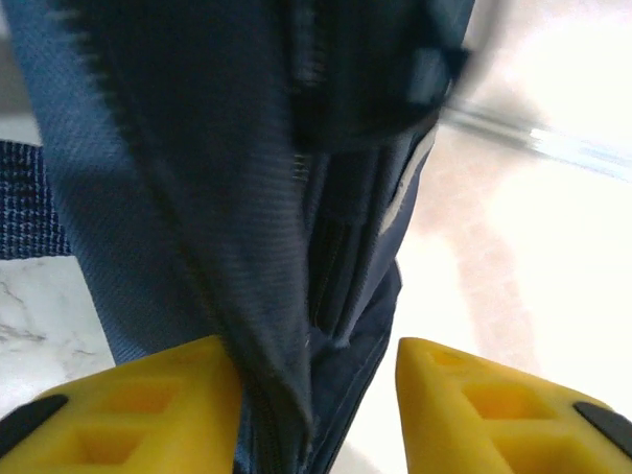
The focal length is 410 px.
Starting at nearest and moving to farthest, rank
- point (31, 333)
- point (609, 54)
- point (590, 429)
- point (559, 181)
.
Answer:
point (590, 429) → point (31, 333) → point (609, 54) → point (559, 181)

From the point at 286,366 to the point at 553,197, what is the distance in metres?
0.676

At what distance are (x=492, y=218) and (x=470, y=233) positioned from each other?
4.3 cm

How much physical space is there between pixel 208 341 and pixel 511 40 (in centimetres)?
58.5

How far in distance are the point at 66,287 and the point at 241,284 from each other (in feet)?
0.340

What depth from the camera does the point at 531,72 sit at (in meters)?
0.549

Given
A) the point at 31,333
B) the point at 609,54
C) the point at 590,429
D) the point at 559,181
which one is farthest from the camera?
the point at 559,181

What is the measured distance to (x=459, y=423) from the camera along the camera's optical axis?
0.194 ft

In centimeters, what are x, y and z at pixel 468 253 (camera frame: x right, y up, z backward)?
(23.3, -2.5, -62.4)

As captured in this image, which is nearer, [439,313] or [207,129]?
[207,129]

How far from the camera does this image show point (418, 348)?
0.083 m

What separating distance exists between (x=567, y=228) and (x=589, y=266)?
6.4 cm

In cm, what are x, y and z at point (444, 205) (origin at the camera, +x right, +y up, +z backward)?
(20.6, 5.1, -65.5)

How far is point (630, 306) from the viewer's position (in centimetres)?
57.0

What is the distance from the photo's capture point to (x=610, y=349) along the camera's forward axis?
55.6 cm

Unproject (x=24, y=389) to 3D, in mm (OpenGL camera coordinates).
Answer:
(-100, -53, -140)

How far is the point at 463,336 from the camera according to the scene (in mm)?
586

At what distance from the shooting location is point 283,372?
7.8cm

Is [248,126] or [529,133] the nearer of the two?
[248,126]

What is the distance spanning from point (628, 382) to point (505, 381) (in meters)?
0.630

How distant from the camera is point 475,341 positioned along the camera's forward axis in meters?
0.582

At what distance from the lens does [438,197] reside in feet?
2.167
